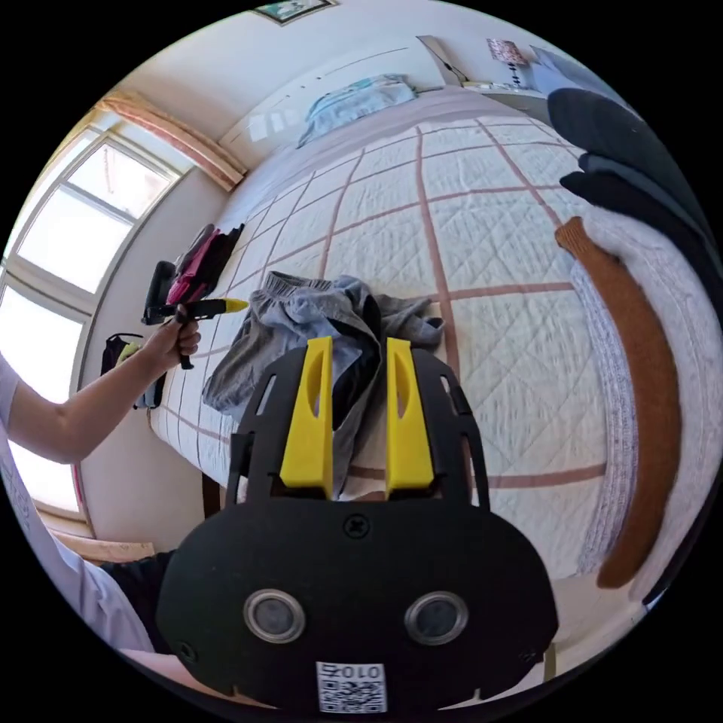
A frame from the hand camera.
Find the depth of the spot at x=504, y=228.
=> Depth: 8.4 in.
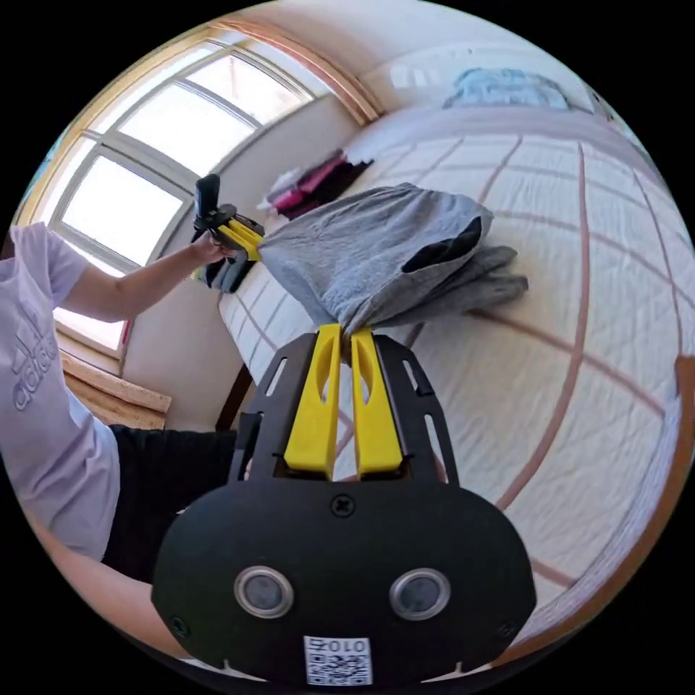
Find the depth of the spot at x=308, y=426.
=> Depth: 2.7 in.
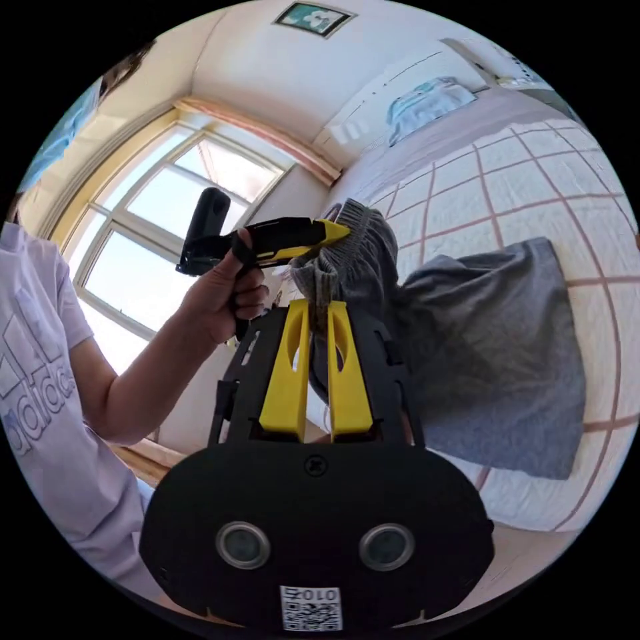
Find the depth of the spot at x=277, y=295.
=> Depth: 58.3 in.
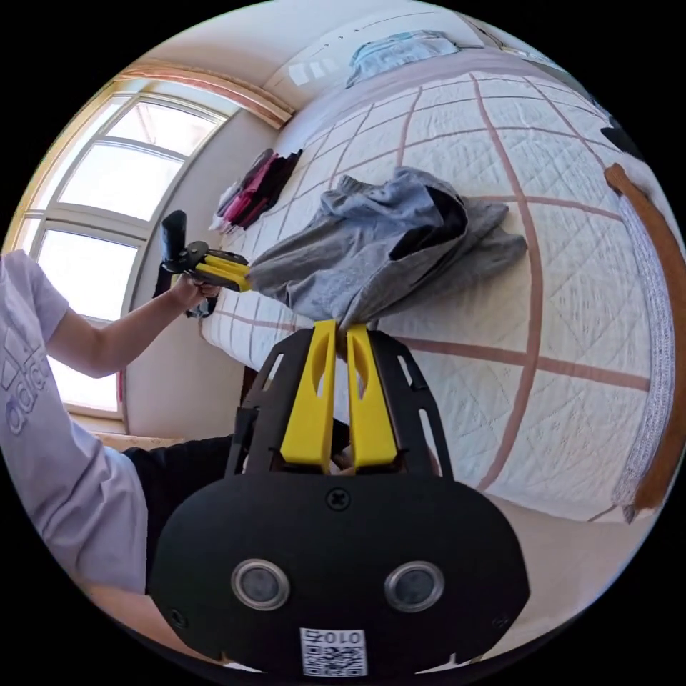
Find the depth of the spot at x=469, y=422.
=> Depth: 7.1 in.
